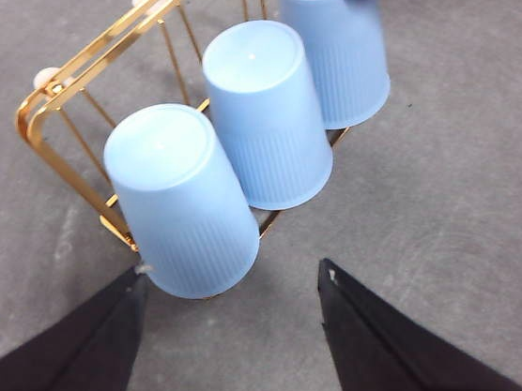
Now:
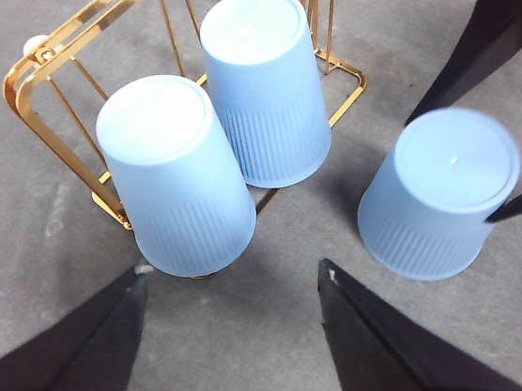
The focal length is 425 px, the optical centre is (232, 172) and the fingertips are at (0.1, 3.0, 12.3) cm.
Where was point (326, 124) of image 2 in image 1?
[326, 146]
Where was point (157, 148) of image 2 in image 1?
[162, 173]
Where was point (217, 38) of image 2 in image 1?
[219, 68]
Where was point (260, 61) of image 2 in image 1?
[260, 89]
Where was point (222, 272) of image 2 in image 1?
[228, 293]
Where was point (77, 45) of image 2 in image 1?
[86, 78]
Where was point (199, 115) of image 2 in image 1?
[202, 142]
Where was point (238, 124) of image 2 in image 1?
[241, 149]
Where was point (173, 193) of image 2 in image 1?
[178, 216]
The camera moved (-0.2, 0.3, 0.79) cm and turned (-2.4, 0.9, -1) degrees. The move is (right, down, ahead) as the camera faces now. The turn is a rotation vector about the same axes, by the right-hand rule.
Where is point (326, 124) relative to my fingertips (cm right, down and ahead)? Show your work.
Match in image 1: (326, 146)
Lens distortion: small
Corrected for the turn = (326, 146) rotated by (2.4, -0.9, 1) degrees = (320, 130)
Disparity in x = 320 - 326 = -6 px, too small to triangulate
Estimated depth ≈ 28.2 cm
Right of the camera = (x - centre x) * depth / focal length = (326 - 232) * 28.2 / 425 = 6.2 cm
Down from the camera = (y - centre y) * depth / focal length = (124 - 172) * 28.2 / 425 = -3.2 cm
From the fingertips = (right, down, depth) - fingertips = (6.2, -3.2, 28.2) - (0.1, 3.0, 12.3) = (6.1, -6.2, 15.9) cm
Would closing now pinch that exact spot? no
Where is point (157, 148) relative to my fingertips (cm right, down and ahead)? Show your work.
Match in image 1: (162, 173)
Lens distortion: small
Corrected for the turn = (162, 173) rotated by (2.4, -0.9, 1) degrees = (155, 154)
Disparity in y = 154 - 148 = 6 px, too small to triangulate
Estimated depth ≈ 19.5 cm
Right of the camera = (x - centre x) * depth / focal length = (157 - 232) * 19.5 / 425 = -3.4 cm
Down from the camera = (y - centre y) * depth / focal length = (148 - 172) * 19.5 / 425 = -1.1 cm
From the fingertips = (right, down, depth) - fingertips = (-3.4, -1.1, 19.5) - (0.1, 3.0, 12.3) = (-3.5, -4.1, 7.2) cm
Would closing now pinch that exact spot? no
